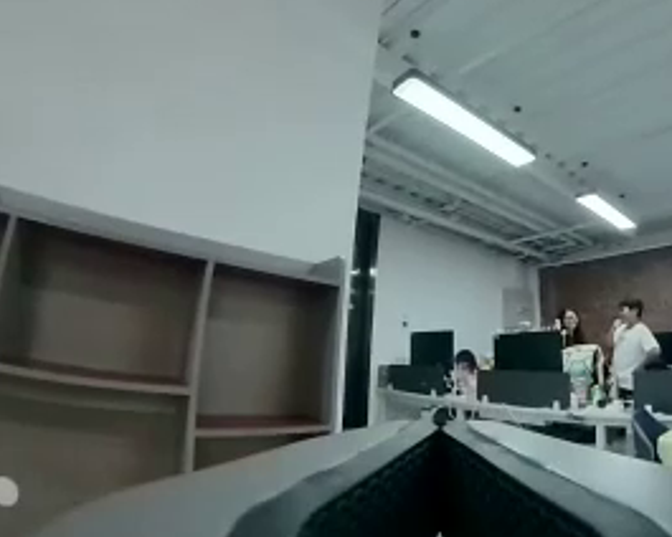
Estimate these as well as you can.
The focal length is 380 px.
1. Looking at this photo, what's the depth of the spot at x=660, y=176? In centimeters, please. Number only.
290
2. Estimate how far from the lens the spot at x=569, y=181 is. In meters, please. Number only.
3.21
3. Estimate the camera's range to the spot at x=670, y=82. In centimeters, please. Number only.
175
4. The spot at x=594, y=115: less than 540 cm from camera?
yep
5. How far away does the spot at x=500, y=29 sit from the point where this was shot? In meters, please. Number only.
1.79
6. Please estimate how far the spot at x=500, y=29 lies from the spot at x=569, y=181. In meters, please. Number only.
2.05
